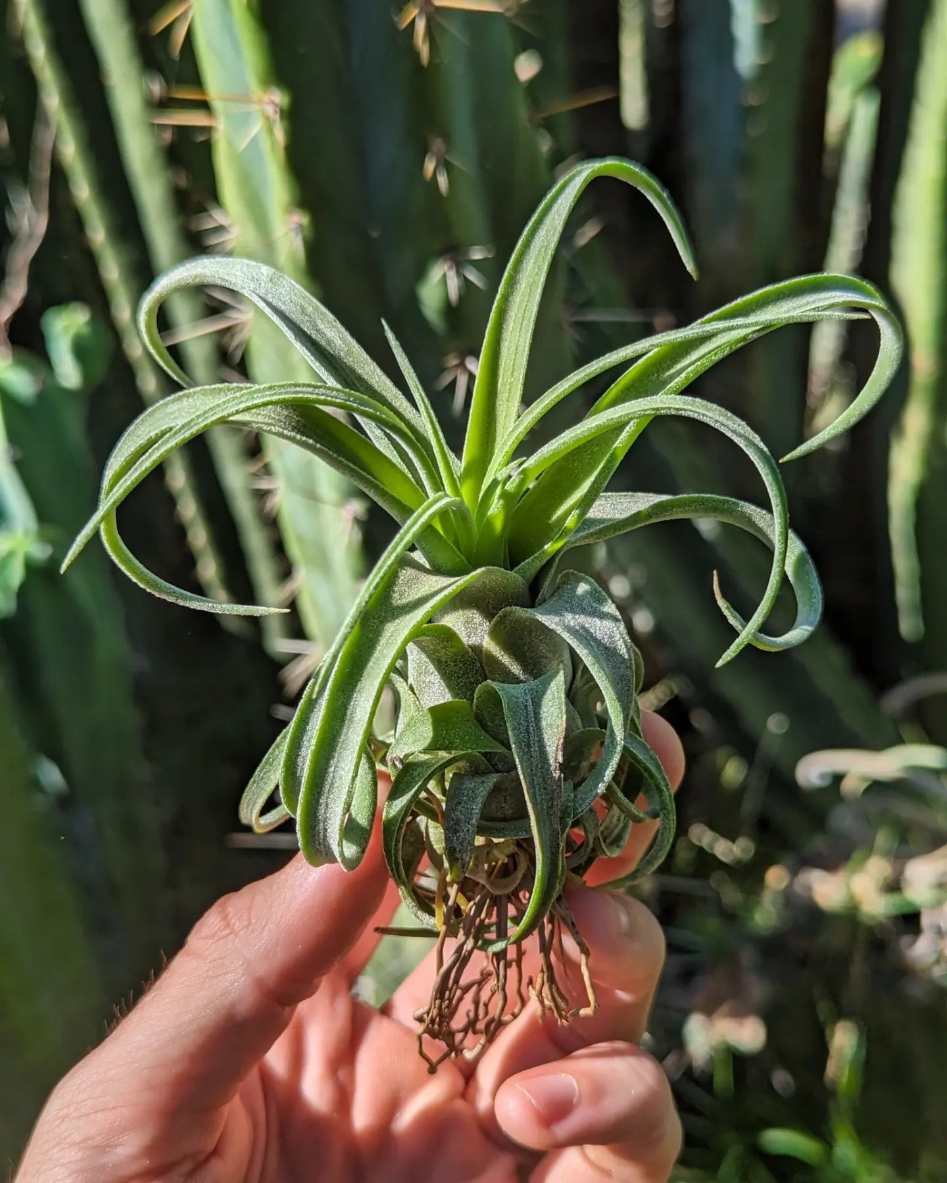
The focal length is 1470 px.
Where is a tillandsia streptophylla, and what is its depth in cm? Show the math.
Pixel: (485, 599)
Edge pixels: (427, 1046), (569, 173)
Apparent span = √((569 − 427)² + (1046 − 173)²) = 884 px
Physical span ≈ 15.0 cm
Distance = focal length × physical span ÷ apparent span = 1470 × 15.0 ÷ 884 = 24.9 cm
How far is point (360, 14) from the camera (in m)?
0.320
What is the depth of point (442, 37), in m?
0.319
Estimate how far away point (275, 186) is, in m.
0.325
